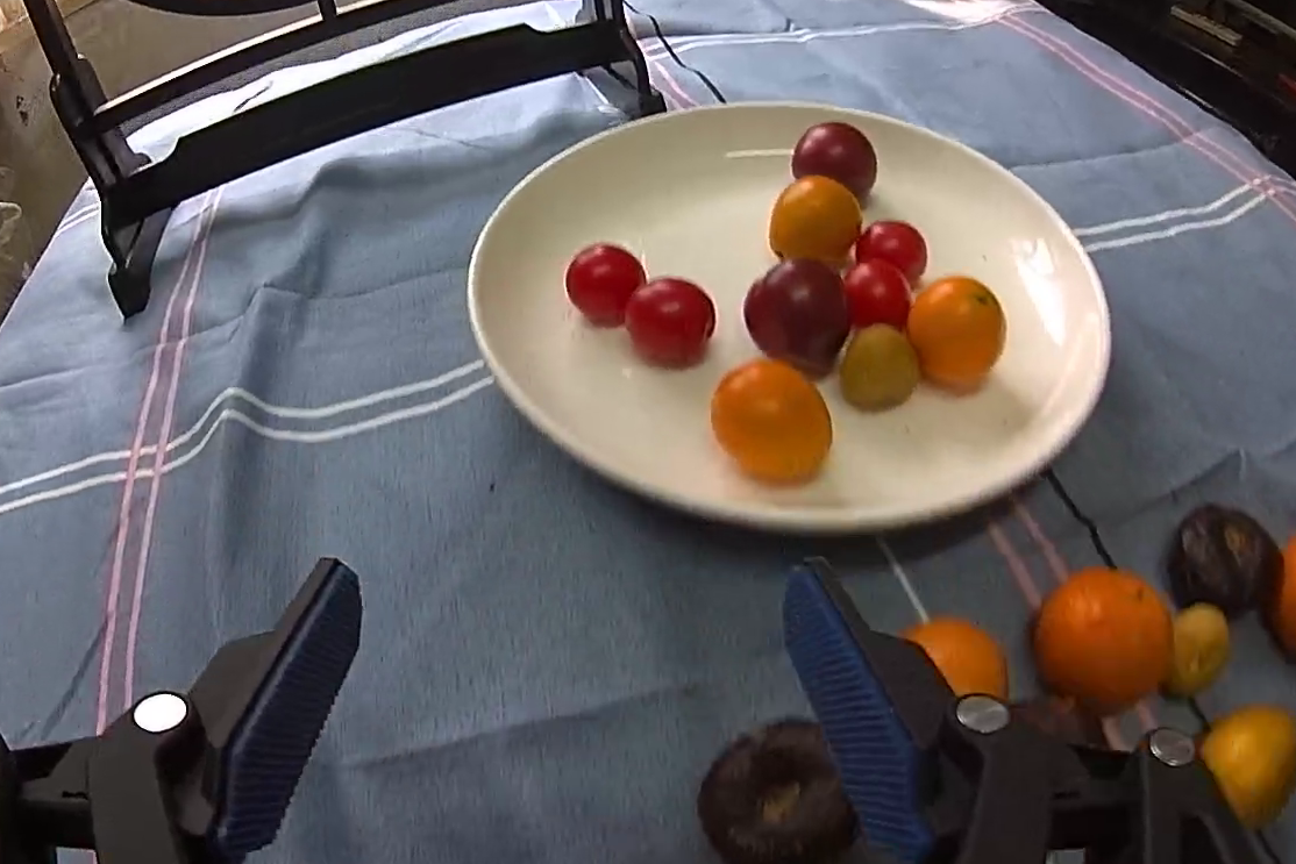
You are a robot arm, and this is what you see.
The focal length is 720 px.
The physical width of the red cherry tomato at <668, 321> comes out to 31 mm.
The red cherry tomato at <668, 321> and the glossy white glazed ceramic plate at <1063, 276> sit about 169 mm from each other.
